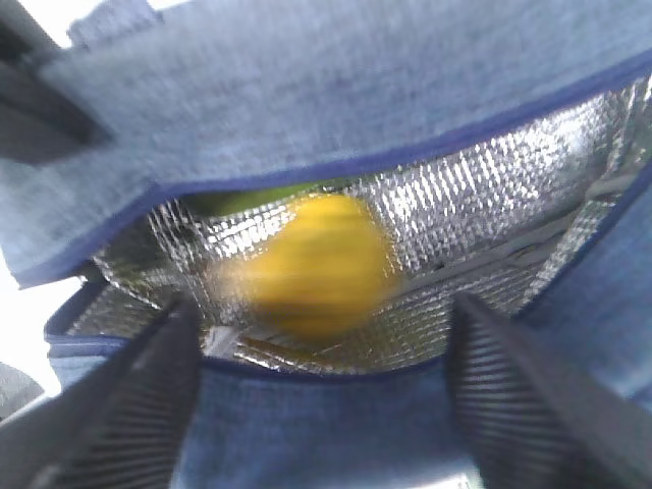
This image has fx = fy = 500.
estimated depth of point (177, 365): 10.9 cm
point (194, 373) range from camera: 12.3 cm
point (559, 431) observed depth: 7.6 cm
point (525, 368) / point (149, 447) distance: 7.1 cm
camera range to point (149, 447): 9.5 cm
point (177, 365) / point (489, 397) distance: 6.6 cm
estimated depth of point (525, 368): 8.8 cm
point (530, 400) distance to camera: 8.6 cm
